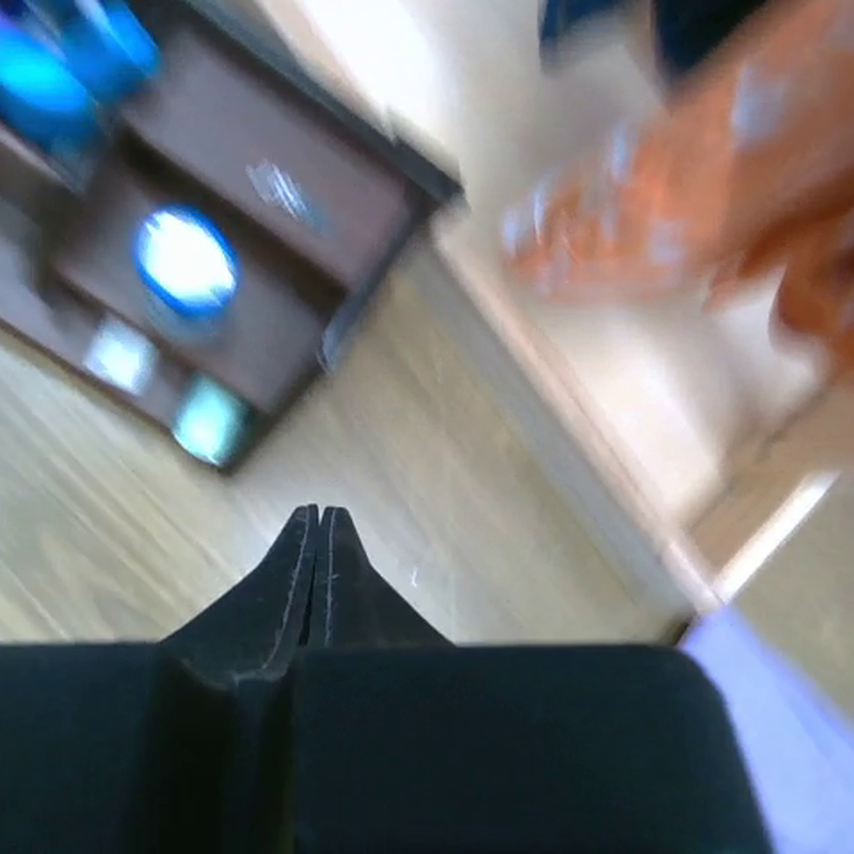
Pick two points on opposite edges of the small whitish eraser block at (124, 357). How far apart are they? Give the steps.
Physical size ≈ 2.6 cm
Endpoints: (93, 342), (152, 371)
Apparent size = √((152 - 93)² + (371 - 342)²) = 66 px
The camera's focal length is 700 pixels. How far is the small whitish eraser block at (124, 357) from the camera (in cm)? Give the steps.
Distance = focal length · physical size / apparent size = 700 · 2.6 / 66 = 27.6 cm
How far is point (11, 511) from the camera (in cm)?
32.6
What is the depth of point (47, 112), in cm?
20.5
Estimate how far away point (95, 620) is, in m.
0.332
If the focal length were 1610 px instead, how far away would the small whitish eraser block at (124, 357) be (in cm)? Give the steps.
Distance = focal length · physical size / apparent size = 1610 · 2.6 / 66 = 63.4 cm
